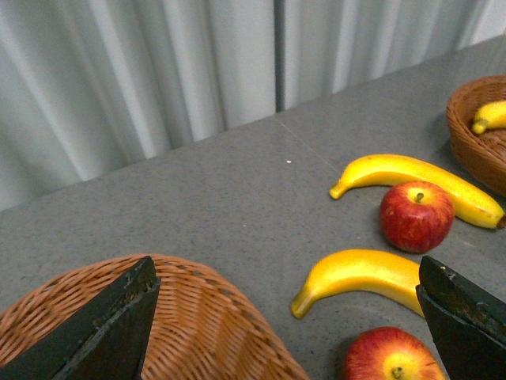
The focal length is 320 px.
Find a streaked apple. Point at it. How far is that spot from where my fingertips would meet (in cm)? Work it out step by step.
Where the fingertips would meet: pixel (280, 261), depth ~ 10.2 cm
Streaked apple: pixel (417, 213), depth ~ 30.6 cm
Ahead = object depth - fingertip depth = 30.6 - 10.2 = 20.4 cm
Right of the fingertips ~ 15.1 cm
Down from the fingertips ~ -0.4 cm
Straight-line distance = sqrt(ahead**2 + right**2 + down**2) = sqrt(20.4**2 + 15.1**2 + (-0.4)**2) = 25.4 cm
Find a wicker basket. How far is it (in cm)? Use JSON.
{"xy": [209, 334], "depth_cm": 26.7}
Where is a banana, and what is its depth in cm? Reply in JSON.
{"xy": [477, 207], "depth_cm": 35.0}
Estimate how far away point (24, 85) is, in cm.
38.1
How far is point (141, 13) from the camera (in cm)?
41.1
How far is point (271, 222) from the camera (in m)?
0.392
